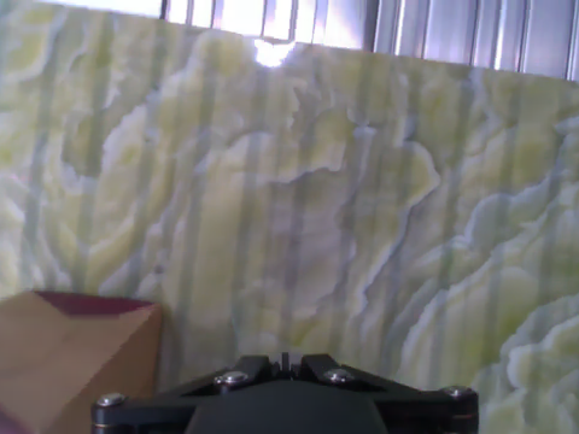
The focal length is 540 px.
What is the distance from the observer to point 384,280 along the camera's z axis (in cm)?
42.1

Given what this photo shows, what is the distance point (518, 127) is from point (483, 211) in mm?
71

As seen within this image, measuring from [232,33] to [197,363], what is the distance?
252mm

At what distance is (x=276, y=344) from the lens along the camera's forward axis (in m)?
0.419

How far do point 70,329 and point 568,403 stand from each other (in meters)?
0.375

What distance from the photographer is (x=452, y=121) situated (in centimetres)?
42.1

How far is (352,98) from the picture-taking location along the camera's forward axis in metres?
0.418

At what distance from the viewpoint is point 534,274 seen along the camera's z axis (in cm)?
42.7

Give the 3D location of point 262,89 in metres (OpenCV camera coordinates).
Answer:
(-0.021, -0.097, 0.415)

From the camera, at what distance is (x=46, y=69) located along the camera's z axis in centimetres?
40.9

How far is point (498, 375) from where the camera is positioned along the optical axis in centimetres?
42.8

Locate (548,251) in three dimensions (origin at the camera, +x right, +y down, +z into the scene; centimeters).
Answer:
(20.3, 2.7, 42.7)

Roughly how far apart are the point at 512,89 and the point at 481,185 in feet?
0.255

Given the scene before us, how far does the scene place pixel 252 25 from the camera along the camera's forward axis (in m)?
0.416

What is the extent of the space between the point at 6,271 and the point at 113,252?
0.079 metres

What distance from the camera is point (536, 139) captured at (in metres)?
0.424

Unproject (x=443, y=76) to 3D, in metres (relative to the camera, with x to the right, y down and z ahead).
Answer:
(0.119, -0.109, 0.420)

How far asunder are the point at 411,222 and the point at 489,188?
2.60 inches
